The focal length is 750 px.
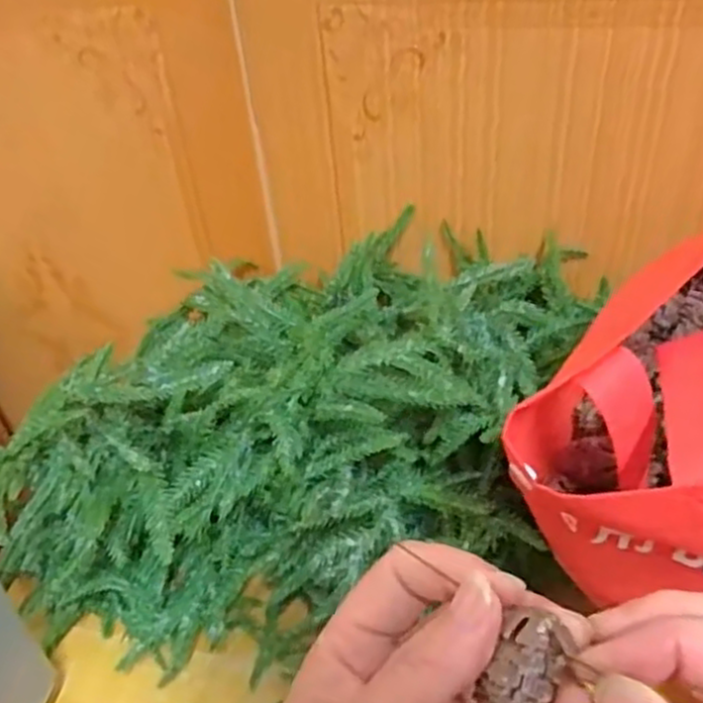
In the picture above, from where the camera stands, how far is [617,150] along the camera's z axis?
50.4 cm

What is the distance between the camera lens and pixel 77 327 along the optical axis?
0.740 m

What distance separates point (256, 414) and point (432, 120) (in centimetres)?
24.2

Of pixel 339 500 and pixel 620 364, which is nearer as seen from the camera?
pixel 620 364

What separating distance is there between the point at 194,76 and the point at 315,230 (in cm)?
13.9

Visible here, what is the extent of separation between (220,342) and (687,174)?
328 mm

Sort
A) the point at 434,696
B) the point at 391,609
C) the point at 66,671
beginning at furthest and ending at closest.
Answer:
the point at 66,671, the point at 391,609, the point at 434,696

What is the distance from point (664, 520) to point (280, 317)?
0.312 m

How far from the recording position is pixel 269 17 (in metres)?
0.502

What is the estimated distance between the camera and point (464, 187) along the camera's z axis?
1.790 ft

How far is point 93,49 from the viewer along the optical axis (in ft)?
1.803

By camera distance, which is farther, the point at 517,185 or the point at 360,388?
the point at 517,185

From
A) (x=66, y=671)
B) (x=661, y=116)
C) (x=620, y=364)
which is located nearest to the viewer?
(x=620, y=364)

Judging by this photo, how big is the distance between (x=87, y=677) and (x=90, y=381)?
0.571 ft

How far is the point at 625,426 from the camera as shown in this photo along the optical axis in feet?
0.883

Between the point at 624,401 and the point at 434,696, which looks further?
the point at 624,401

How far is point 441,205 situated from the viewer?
55.8 centimetres

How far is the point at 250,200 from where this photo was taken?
61.7cm

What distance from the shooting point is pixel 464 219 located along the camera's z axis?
1.838 feet

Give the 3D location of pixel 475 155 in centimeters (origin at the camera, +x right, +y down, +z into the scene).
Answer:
(8.6, -13.5, 52.9)

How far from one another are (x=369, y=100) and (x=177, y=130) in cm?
15.3

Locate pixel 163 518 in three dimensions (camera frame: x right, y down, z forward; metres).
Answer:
(-0.093, 0.083, 0.368)

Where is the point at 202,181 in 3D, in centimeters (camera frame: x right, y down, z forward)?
(-11.8, -13.4, 60.4)
